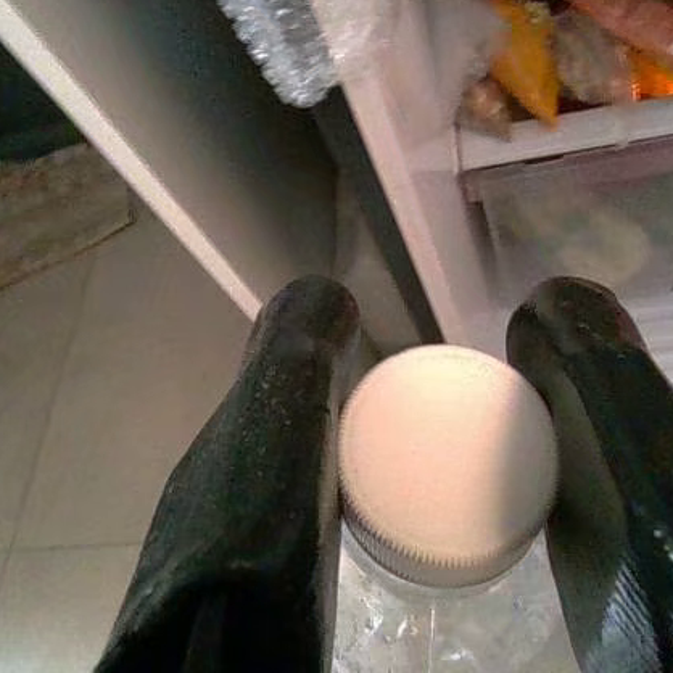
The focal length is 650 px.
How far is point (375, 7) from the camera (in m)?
0.293
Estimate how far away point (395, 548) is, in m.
0.071
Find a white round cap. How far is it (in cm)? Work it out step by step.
Location: (445, 430)
Opposite edges: (448, 346), (448, 586)
Apparent span = 586 - 346 = 240 px
Actual span: about 2.8 cm
Depth = focal length * actual span / apparent span = 650 * 2.8 / 240 = 7.6 cm
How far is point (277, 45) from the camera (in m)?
0.284
